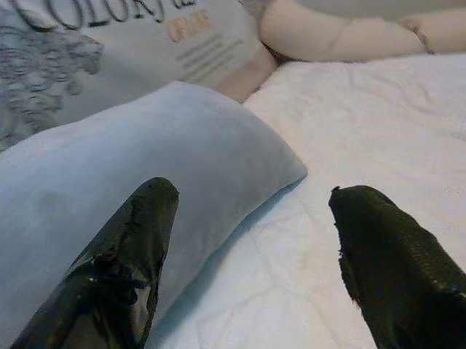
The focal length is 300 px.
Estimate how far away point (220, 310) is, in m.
0.269
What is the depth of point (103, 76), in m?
0.443
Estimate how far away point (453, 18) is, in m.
0.832
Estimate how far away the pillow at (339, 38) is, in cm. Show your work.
Real size ≈ 42.8 cm
Endpoints: (261, 22), (407, 53)
Size in pixels = √((407 − 261)² + (53 − 22)²) = 149 px
Depth = focal length × real size / size in pixels = 300 × 42.8 / 149 = 86.2 cm
